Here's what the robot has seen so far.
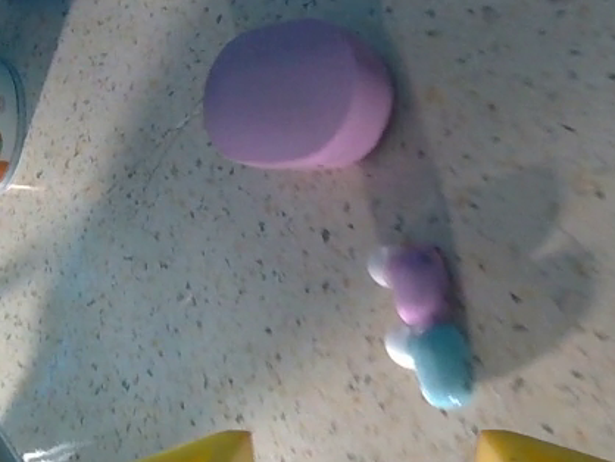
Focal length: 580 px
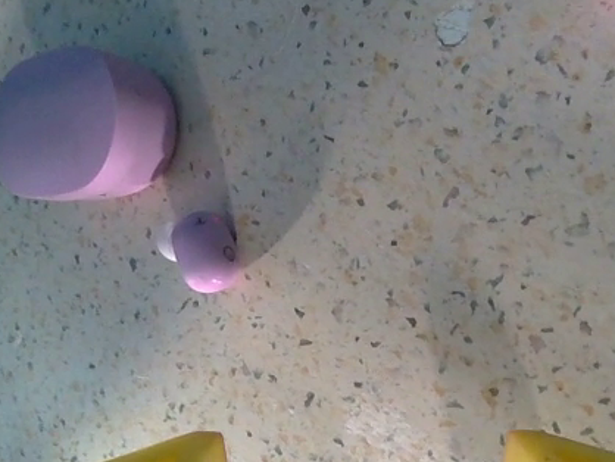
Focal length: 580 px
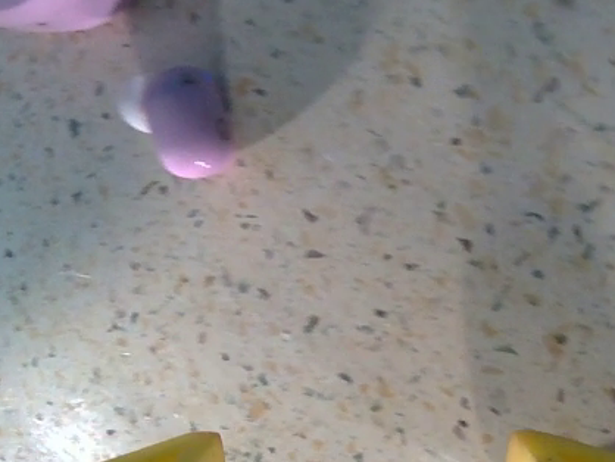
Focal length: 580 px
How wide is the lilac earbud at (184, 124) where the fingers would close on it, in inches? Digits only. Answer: 0.6
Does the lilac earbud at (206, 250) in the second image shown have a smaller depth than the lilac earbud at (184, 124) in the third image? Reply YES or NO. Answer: NO.
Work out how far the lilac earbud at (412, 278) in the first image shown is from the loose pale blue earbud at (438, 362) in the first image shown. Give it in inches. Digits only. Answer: 0.9
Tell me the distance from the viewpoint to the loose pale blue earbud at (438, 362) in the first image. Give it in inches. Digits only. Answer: 5.7
